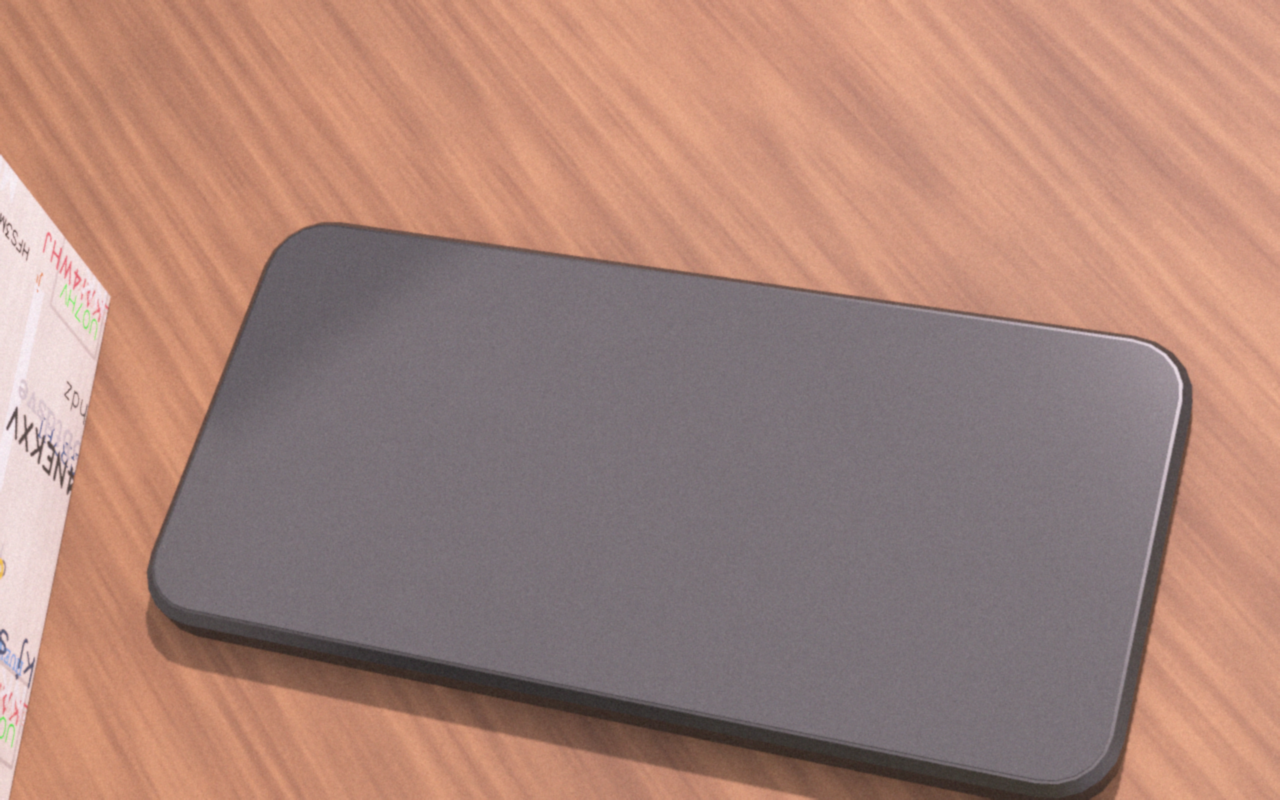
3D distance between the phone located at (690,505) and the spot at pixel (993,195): 75 mm
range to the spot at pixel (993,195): 393 mm
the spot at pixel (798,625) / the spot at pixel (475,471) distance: 59 mm
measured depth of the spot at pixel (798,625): 355 mm
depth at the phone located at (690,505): 368 mm
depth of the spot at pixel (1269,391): 367 mm
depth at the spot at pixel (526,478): 376 mm
